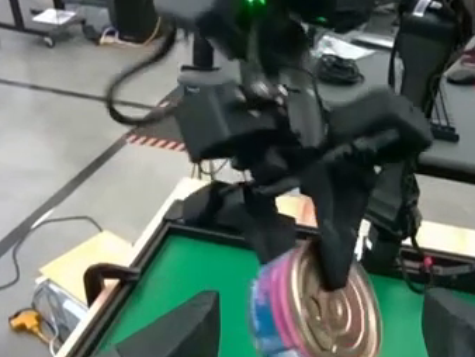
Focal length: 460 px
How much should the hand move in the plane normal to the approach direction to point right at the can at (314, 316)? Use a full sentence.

Aligning the claw with the can at (314, 316) in gripper coordinates takes 0.8 centimetres right and 8.1 centimetres down.

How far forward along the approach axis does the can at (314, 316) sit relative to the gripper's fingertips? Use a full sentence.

The can at (314, 316) lies ahead of the gripper tips, along the gripper axis, by 13.1 centimetres.

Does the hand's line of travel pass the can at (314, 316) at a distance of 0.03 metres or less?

no

